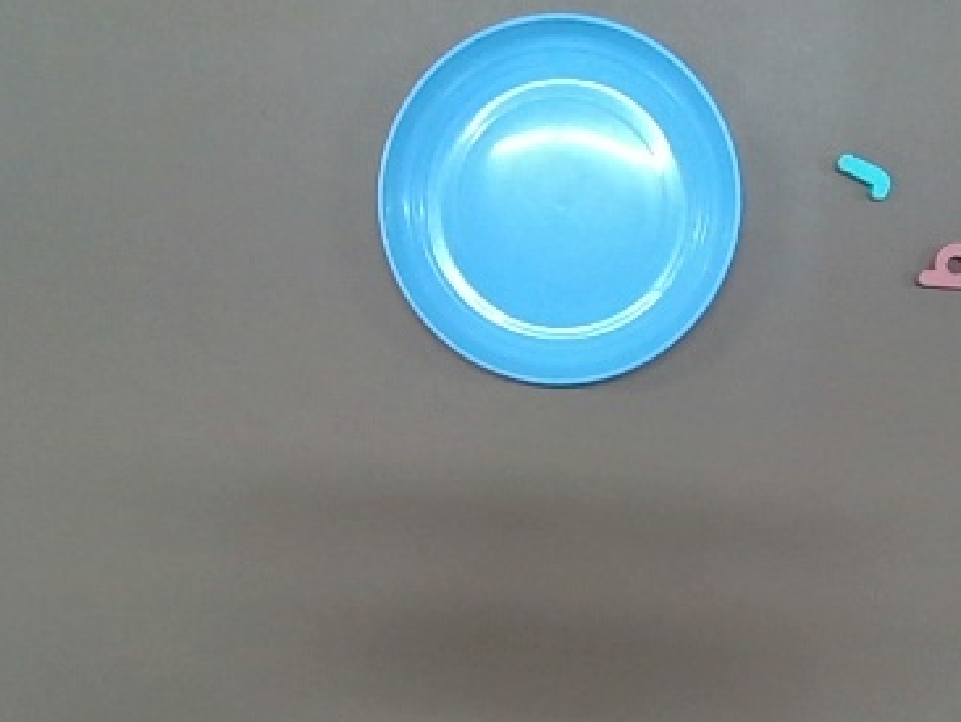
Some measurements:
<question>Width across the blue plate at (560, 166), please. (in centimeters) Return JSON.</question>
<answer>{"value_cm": 19.7}</answer>
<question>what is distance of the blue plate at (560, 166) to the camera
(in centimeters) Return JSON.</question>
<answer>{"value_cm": 56.6}</answer>
